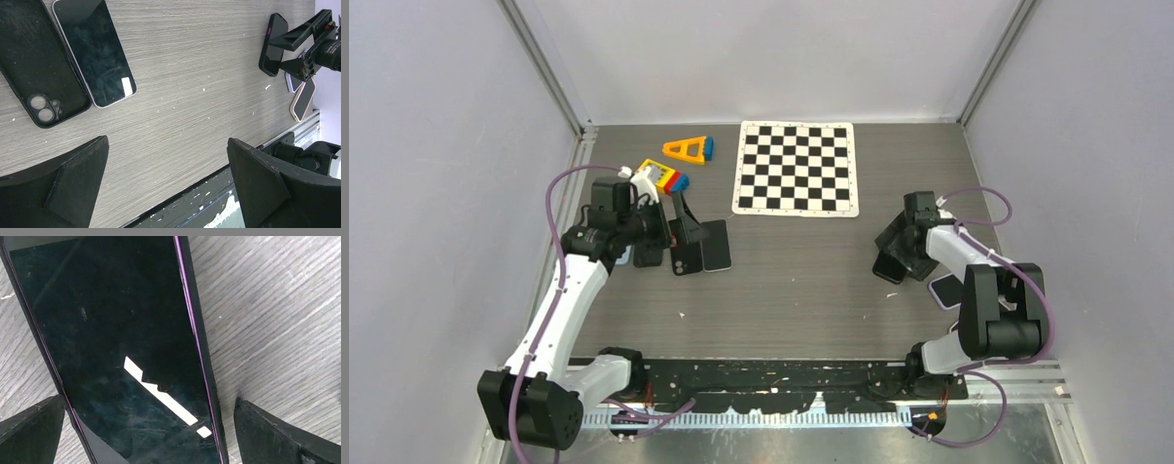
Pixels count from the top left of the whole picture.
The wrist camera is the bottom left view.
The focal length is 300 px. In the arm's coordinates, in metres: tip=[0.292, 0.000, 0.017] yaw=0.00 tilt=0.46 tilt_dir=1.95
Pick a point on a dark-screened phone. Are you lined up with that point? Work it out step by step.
Dark-screened phone: at (114, 330)
Where the gripper would land: (146, 406)
Offset right in the image ≈ -0.013 m
Offset up in the image ≈ 0.039 m
Image right, in the arm's axes = (cos(yaw), sin(yaw)) = (cos(0.00), sin(0.00)) = (1.000, 0.000)
Image up, in the arm's axes = (-sin(yaw), cos(yaw)) = (0.000, 1.000)
Move = offset right × image right + offset up × image up = -0.013 × (1.000, 0.000) + 0.039 × (0.000, 1.000) = (-0.013, 0.039) m
New position = tip + move = (0.292, 0.000) + (-0.013, 0.039) = (0.279, 0.039) m
Length of the move = √((-0.013)² + 0.039²) = 0.041 m
Lined up (within 0.02 m)? 0.041 ≥ 0.02, so no
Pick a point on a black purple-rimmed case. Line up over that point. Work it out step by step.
Black purple-rimmed case: at (209, 378)
Where the gripper would land: (146, 406)
Offset right in the image ≈ 0.030 m
Offset up in the image ≈ 0.019 m
Image right, in the arm's axes = (cos(yaw), sin(yaw)) = (cos(0.00), sin(0.00)) = (1.000, 0.000)
Image up, in the arm's axes = (-sin(yaw), cos(yaw)) = (0.000, 1.000)
Move = offset right × image right + offset up × image up = 0.030 × (1.000, 0.000) + 0.019 × (0.000, 1.000) = (0.030, 0.019) m
New position = tip + move = (0.292, 0.000) + (0.030, 0.019) = (0.322, 0.019) m
Length of the move = √(0.030² + 0.019²) = 0.036 m
Lined up already (within 0.02 m)? 0.036 ≥ 0.02, so no
